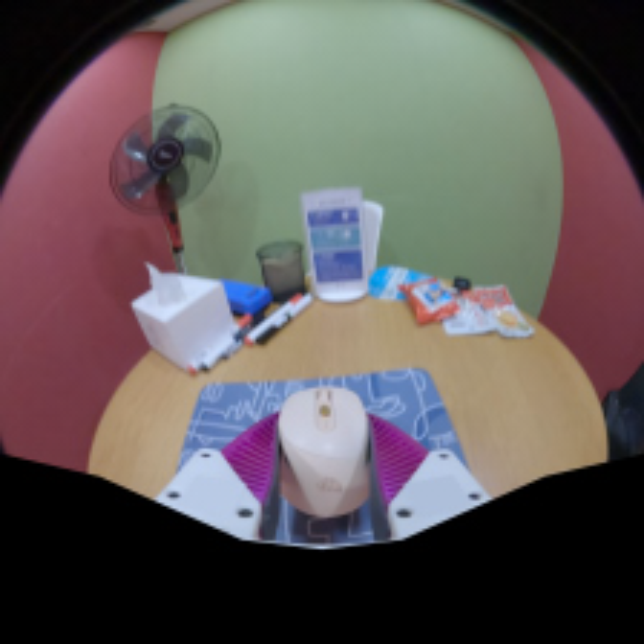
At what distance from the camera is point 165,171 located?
607mm

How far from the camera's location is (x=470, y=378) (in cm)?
28.6

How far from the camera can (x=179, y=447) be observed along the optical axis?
0.230 m

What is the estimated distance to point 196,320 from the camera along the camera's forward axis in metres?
0.330

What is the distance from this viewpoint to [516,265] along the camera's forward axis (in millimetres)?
1093

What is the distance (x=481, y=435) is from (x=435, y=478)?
0.669ft

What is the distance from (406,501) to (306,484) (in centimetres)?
6.9

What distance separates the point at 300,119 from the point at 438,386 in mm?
1180

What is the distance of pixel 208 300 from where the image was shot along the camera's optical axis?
34.4 centimetres

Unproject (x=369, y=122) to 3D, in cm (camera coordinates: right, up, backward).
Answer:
(20.9, 88.4, -83.7)

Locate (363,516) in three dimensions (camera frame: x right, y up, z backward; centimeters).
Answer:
(3.5, -16.8, -16.5)

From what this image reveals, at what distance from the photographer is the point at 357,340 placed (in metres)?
0.372

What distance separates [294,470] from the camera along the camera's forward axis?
0.116 metres

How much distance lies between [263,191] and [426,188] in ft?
2.574

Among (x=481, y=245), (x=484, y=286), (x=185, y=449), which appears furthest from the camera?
(x=484, y=286)

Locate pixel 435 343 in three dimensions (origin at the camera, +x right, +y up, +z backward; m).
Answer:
(0.169, -0.033, -0.350)

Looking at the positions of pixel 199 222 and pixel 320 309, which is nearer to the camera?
pixel 320 309

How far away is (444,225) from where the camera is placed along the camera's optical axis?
3.507ft

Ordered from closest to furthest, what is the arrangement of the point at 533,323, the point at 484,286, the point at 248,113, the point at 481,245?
the point at 533,323, the point at 248,113, the point at 481,245, the point at 484,286

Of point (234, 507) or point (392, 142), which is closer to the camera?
point (234, 507)

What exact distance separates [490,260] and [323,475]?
1418mm

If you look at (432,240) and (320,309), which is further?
(432,240)

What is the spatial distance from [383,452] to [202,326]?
31.9cm
